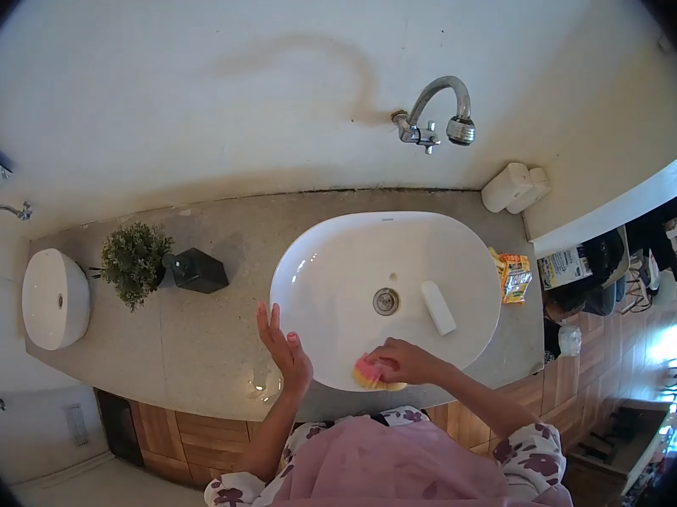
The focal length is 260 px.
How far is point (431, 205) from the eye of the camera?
0.678 m

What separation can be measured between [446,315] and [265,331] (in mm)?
384

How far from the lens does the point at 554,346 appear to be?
1.145 metres

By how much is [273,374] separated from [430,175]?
63.1 centimetres

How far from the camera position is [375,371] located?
446 millimetres

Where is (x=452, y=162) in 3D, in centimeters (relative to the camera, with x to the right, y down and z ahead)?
(29.2, -23.0, 58.9)

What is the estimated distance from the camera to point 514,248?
670 millimetres

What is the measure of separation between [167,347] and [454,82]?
82.9 cm

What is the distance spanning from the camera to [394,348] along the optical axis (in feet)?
1.540

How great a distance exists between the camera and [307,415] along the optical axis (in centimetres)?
56.8

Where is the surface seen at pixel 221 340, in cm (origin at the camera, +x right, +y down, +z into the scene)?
(-29.3, 22.2, 58.7)

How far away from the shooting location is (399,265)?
597 mm

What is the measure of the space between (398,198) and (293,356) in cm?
49.0

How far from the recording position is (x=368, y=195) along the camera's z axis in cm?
68.9

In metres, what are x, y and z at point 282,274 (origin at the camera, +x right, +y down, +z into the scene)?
(-0.108, 0.040, 0.495)

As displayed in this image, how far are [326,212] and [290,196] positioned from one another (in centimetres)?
10.7

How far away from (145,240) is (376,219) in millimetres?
508

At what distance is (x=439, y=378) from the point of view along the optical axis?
1.321ft
